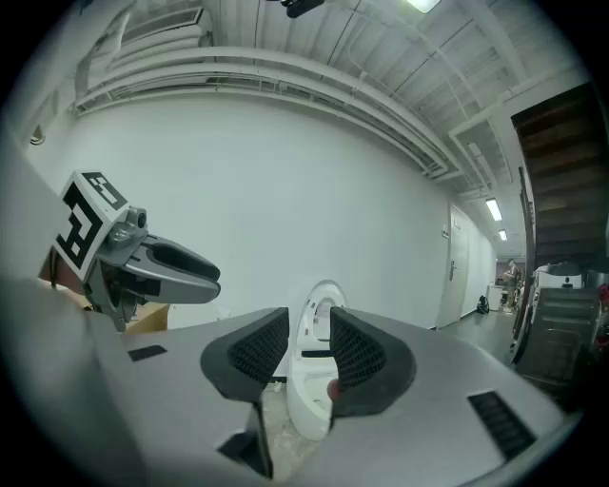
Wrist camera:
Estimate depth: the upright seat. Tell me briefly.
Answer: About 99.1 centimeters.
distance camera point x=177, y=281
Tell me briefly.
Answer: Approximately 9.8 centimeters.
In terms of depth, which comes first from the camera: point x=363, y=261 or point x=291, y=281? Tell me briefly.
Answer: Going with point x=291, y=281.
